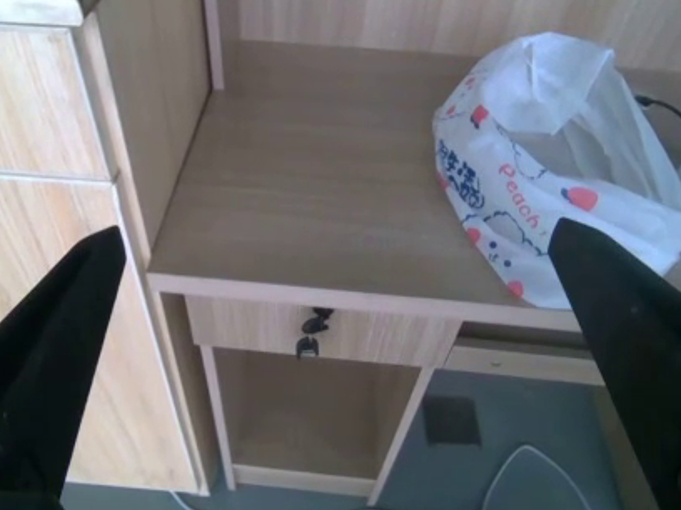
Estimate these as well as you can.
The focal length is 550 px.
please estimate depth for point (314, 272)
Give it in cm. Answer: 52 cm
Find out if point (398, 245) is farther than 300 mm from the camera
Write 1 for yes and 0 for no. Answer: 1
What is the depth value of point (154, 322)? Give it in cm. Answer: 55 cm
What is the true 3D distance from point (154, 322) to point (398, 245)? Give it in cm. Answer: 26 cm
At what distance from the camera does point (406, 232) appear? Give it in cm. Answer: 56 cm
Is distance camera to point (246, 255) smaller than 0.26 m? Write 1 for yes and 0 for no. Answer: 0
